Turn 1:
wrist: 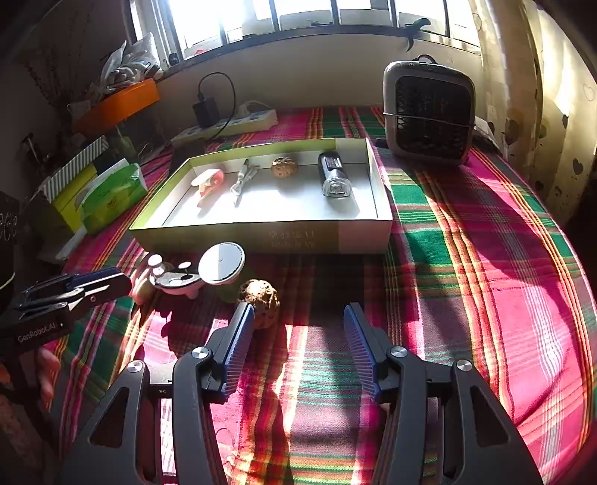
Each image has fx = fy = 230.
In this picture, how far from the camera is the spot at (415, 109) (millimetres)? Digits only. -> 204
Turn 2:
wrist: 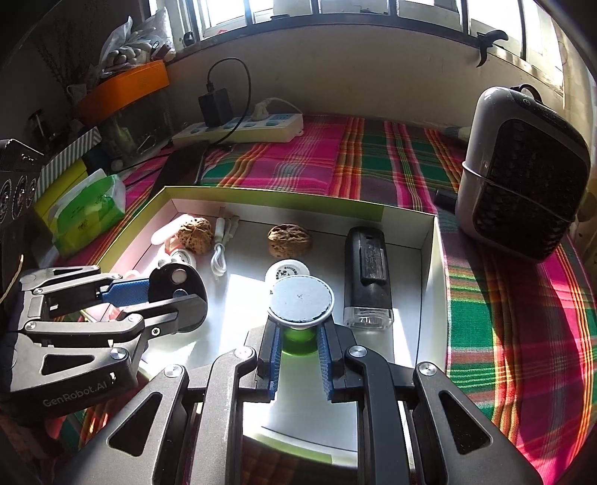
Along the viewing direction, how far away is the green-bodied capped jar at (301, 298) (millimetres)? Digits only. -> 108
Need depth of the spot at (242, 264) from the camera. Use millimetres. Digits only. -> 168
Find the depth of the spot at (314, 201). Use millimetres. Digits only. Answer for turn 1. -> 224
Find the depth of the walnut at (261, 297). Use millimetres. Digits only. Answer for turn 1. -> 135
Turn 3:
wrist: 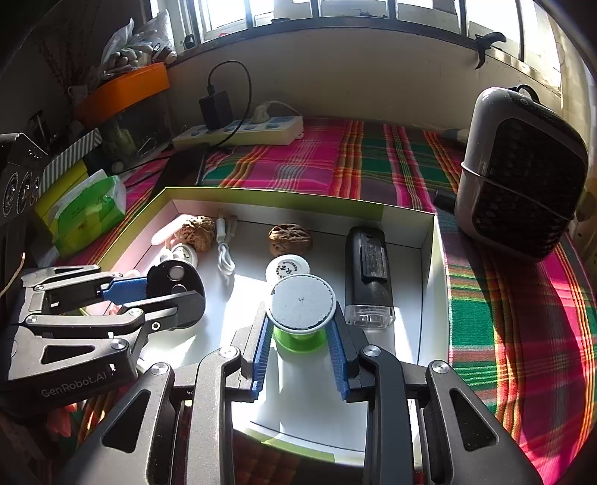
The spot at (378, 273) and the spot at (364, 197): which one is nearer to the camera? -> spot at (378, 273)
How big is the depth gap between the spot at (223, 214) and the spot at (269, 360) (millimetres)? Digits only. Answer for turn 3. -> 63
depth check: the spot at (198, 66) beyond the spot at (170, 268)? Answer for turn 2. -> Yes.
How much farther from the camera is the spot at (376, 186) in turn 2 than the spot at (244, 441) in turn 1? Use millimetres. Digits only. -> 121
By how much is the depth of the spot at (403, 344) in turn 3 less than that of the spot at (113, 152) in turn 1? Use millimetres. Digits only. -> 311
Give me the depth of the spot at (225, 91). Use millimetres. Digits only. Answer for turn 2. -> 327
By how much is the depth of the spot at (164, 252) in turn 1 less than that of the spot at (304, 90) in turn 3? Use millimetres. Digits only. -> 163
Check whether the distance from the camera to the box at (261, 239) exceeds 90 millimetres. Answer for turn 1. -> Yes.
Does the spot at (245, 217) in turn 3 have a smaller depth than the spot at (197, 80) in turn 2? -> Yes.
